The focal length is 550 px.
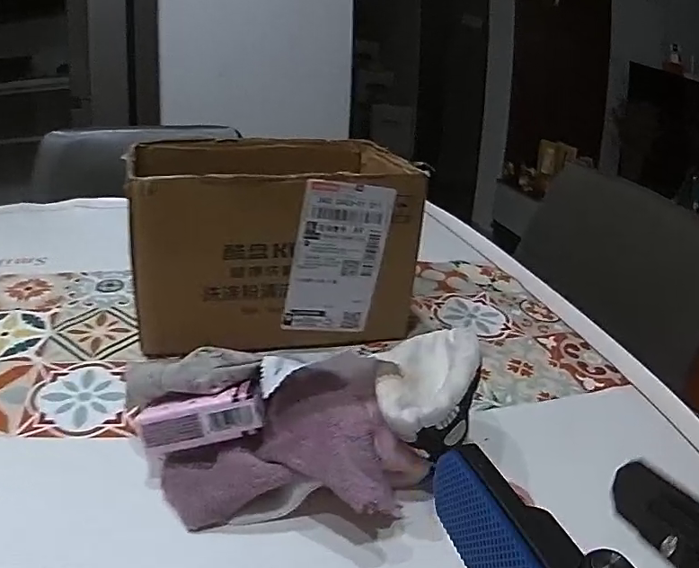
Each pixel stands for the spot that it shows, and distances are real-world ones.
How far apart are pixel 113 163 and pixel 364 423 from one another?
0.729 m

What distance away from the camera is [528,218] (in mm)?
2530

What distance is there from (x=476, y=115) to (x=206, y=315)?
115.80 inches

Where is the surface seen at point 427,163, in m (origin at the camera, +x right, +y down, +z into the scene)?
(0.548, -0.805, 3.679)

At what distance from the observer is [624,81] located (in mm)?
2780

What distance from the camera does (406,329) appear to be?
1.633 ft

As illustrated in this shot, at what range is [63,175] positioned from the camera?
0.821 metres

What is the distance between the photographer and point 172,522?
0.917 ft

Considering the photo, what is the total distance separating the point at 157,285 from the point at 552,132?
9.225 ft

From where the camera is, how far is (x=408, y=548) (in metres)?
0.287

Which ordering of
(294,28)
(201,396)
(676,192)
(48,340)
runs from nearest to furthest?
(201,396)
(48,340)
(294,28)
(676,192)

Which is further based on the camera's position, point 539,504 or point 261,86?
point 261,86

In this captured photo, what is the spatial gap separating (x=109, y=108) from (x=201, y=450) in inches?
64.14

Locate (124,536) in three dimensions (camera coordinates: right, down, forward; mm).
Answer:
(-117, 140, 263)

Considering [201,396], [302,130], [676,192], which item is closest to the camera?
[201,396]

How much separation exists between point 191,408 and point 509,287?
452 millimetres

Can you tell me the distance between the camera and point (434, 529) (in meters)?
0.302

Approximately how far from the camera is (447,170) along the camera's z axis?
137.50 inches

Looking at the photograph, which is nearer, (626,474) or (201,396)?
(626,474)

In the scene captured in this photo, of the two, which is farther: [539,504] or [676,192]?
[676,192]

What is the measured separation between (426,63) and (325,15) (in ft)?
7.401

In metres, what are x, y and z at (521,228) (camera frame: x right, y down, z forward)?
(0.850, -0.263, 2.606)

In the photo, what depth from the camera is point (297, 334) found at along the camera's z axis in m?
0.460
